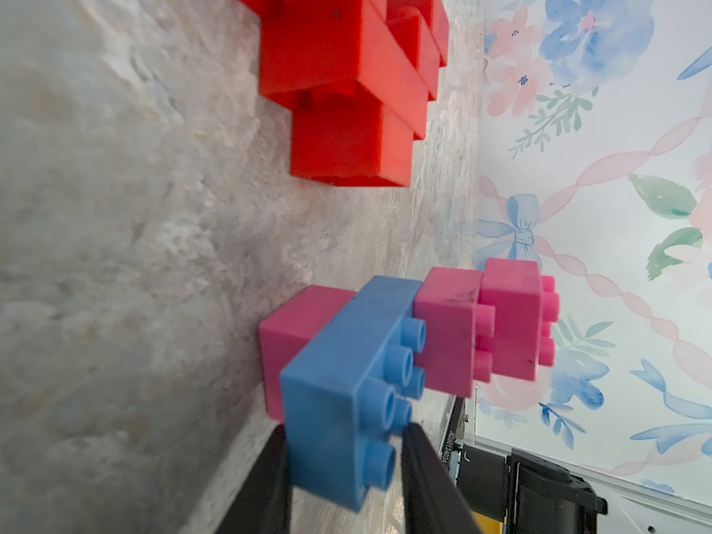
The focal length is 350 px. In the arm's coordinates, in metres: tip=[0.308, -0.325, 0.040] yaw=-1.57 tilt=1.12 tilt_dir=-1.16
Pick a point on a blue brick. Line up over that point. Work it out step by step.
Blue brick: at (349, 377)
Spot straight below the gripper: (278, 412)
Gap right in the image ≈ -0.016 m (measured in the arm's xy plane; from this camera angle, the point appears right of the landing spot)
Gap up in the image ≈ 0.024 m
Image right, in the arm's axes = (cos(yaw), sin(yaw)) = (cos(-1.57), sin(-1.57)) = (0.001, -1.000)
Image up, in the arm's axes = (-sin(yaw), cos(yaw)) = (1.000, 0.001)
Move = gap right * image right + gap up * image up = -0.016 * (0.001, -1.000) + 0.024 * (1.000, 0.001) = (0.024, 0.016) m
Goal = tip + move = (0.308, -0.325) + (0.024, 0.016) = (0.332, -0.309) m
Distance to move = sqrt(0.024^2 + 0.016^2) = 0.029 m
Lined up to begin with (within 0.02 m)? 0.029 >= 0.02, so no
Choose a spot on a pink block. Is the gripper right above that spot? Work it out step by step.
Pink block: at (297, 321)
Spot straight below the gripper: (278, 412)
Gap right in the image ≈ 0.000 m
Gap up in the image ≈ 0.028 m
Image right, in the arm's axes = (cos(yaw), sin(yaw)) = (cos(-1.57), sin(-1.57)) = (0.001, -1.000)
Image up, in the arm's axes = (-sin(yaw), cos(yaw)) = (1.000, 0.001)
Move = gap right * image right + gap up * image up = 0.000 * (0.001, -1.000) + 0.028 * (1.000, 0.001) = (0.028, 0.000) m
Goal = tip + move = (0.308, -0.325) + (0.028, 0.000) = (0.336, -0.325) m
Distance to move = sqrt(0.028^2 + 0.000^2) = 0.028 m
Lined up (within 0.02 m)? 0.028 >= 0.02, so no
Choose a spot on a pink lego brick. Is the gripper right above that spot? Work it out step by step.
Pink lego brick: at (456, 362)
Spot straight below the gripper: (278, 412)
Gap right in the image ≈ 0.030 m
Gap up in the image ≈ 0.013 m
Image right, in the arm's axes = (cos(yaw), sin(yaw)) = (cos(-1.57), sin(-1.57)) = (0.001, -1.000)
Image up, in the arm's axes = (-sin(yaw), cos(yaw)) = (1.000, 0.001)
Move = gap right * image right + gap up * image up = 0.030 * (0.001, -1.000) + 0.013 * (1.000, 0.001) = (0.013, -0.030) m
Goal = tip + move = (0.308, -0.325) + (0.013, -0.030) = (0.321, -0.355) m
Distance to move = sqrt(0.013^2 + (-0.030)^2) = 0.033 m
Lined up (within 0.02 m)? 0.033 >= 0.02, so no
